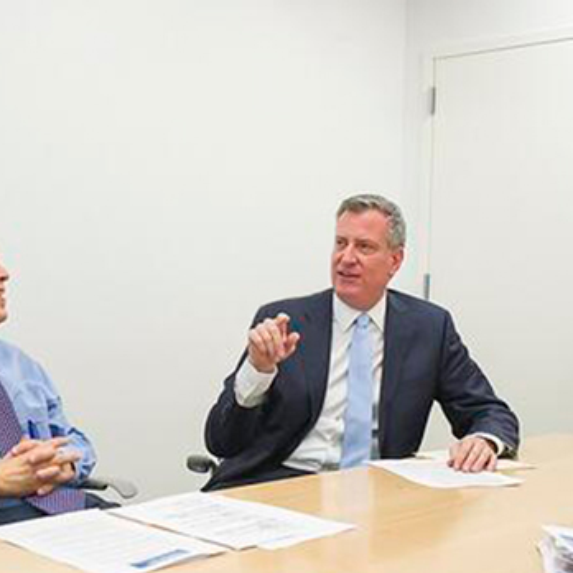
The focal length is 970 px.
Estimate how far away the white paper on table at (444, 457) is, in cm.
248.6
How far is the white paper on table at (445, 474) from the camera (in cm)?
228.3
